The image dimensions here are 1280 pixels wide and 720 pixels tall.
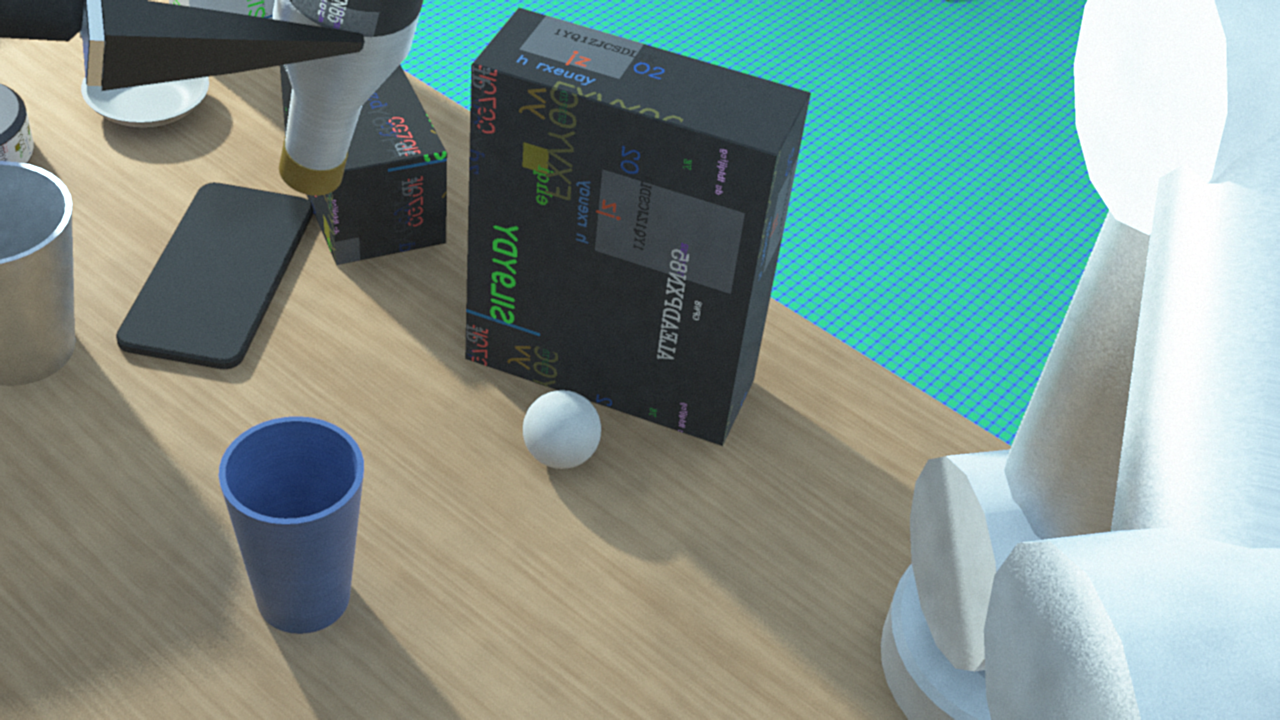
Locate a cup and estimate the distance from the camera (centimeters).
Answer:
(289, 486), 80.2 centimeters

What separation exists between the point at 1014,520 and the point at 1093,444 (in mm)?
65

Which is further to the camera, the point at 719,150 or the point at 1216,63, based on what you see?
the point at 719,150

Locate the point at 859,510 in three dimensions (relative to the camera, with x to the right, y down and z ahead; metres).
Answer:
(0.121, 0.083, 0.898)

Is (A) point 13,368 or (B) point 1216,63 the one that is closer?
(B) point 1216,63

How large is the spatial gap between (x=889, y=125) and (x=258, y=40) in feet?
5.374

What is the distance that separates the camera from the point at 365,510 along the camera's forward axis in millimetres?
867

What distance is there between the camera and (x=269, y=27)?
64.7cm

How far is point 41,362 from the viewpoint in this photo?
2.959ft

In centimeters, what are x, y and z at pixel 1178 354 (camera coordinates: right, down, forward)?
(16.5, -0.2, 49.8)

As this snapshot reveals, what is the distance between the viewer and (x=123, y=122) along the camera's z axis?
1.057 m

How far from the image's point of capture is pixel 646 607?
838 mm

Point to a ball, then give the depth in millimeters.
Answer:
(561, 429), 870 millimeters

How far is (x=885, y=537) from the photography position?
2.907 feet

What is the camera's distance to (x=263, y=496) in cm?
79.6

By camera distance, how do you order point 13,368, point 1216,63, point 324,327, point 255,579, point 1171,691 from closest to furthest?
point 1171,691 < point 1216,63 < point 255,579 < point 13,368 < point 324,327

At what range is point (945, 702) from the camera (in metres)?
0.773

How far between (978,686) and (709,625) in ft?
0.456

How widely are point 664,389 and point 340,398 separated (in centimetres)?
18.4
